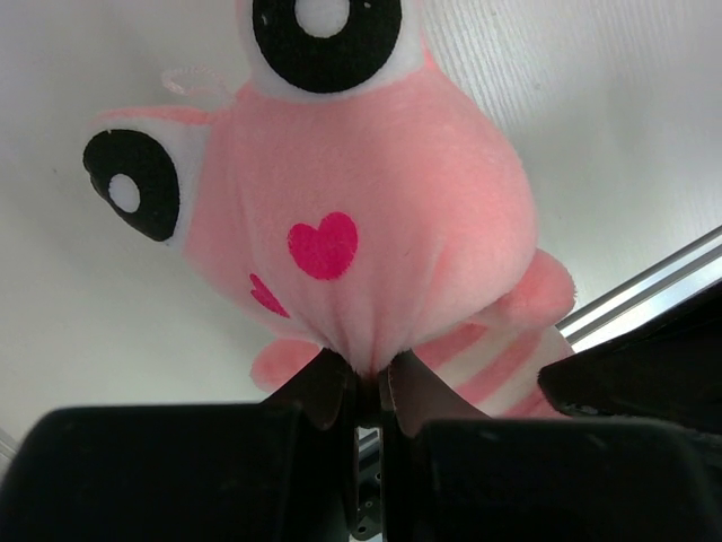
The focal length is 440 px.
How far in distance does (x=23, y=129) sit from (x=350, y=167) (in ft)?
0.721

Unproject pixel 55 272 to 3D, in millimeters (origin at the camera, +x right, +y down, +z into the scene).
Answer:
(-177, 1, 248)

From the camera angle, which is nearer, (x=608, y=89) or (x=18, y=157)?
(x=18, y=157)

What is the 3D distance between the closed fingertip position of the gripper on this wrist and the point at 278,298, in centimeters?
5.1

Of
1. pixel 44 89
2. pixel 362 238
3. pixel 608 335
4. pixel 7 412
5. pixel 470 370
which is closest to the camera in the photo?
pixel 362 238

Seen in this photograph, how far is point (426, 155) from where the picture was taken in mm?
92

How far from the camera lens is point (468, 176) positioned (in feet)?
0.312

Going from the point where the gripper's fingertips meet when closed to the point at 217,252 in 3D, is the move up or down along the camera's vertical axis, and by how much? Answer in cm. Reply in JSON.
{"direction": "up", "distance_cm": 2.4}

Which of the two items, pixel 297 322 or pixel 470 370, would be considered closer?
pixel 297 322

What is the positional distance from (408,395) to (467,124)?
2.32 inches

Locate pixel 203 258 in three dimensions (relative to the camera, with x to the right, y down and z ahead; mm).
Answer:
(-41, -3, 111)

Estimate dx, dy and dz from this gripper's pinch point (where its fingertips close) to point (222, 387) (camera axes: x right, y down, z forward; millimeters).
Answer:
(-98, 59, 147)

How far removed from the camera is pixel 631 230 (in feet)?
1.055

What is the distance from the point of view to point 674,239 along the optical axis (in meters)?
0.334

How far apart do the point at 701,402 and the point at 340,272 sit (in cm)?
9.0

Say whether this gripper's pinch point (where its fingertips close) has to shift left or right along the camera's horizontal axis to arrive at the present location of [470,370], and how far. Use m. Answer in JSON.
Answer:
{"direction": "right", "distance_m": 0.034}

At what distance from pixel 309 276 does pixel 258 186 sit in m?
0.023

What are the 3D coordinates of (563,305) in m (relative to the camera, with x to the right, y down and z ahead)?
(0.058, 0.010, 0.130)

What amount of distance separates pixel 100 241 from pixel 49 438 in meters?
0.250

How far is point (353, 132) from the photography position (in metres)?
0.091

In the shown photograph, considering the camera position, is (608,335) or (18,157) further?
(608,335)

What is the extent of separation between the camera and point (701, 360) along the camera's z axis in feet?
0.363

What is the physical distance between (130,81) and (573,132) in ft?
0.862

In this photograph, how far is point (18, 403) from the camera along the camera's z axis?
10.66 inches

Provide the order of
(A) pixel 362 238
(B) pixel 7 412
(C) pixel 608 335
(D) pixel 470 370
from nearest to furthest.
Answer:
(A) pixel 362 238 → (D) pixel 470 370 → (B) pixel 7 412 → (C) pixel 608 335

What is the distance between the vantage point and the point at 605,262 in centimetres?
32.7

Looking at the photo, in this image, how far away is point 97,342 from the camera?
10.54 inches
